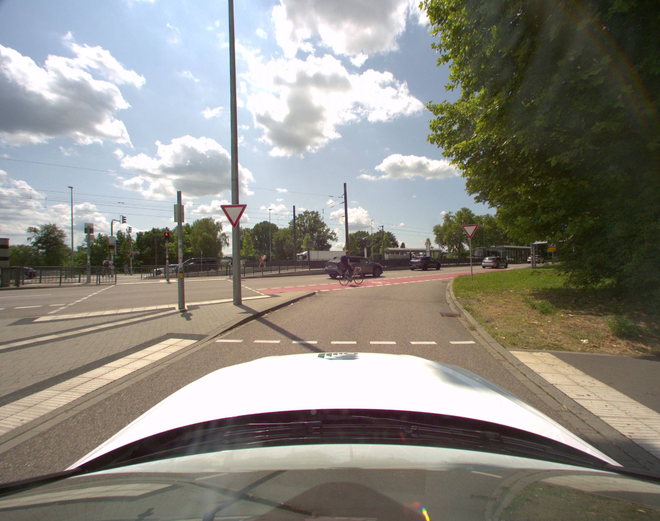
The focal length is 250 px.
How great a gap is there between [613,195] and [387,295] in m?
7.08

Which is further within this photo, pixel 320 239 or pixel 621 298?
pixel 320 239

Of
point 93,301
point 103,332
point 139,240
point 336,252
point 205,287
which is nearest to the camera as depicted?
point 103,332

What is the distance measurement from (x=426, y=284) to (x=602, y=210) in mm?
7895

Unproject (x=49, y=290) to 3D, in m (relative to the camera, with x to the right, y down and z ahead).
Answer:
(-14.01, 1.51, 12.15)

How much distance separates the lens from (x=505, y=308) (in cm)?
665

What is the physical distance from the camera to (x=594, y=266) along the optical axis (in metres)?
6.21

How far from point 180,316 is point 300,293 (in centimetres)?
433

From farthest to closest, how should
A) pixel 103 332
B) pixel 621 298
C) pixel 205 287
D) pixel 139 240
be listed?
pixel 139 240, pixel 205 287, pixel 621 298, pixel 103 332

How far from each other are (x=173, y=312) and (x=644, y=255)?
11352 millimetres

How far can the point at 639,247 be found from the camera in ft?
16.5

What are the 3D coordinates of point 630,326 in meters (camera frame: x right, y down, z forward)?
(5.62, 1.26, 4.69)

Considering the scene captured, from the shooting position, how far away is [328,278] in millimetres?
17896

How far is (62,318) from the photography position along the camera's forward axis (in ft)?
21.0

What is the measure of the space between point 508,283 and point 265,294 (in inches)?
408

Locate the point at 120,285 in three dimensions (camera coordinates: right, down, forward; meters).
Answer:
(-12.25, 1.49, 14.09)

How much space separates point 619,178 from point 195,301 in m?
12.5

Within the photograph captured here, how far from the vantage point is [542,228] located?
7.49m

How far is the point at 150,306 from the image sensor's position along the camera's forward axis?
8.09m

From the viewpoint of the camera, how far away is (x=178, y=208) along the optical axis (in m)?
7.46

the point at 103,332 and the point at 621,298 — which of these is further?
the point at 621,298

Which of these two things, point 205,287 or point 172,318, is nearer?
point 172,318

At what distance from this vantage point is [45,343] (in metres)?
4.58
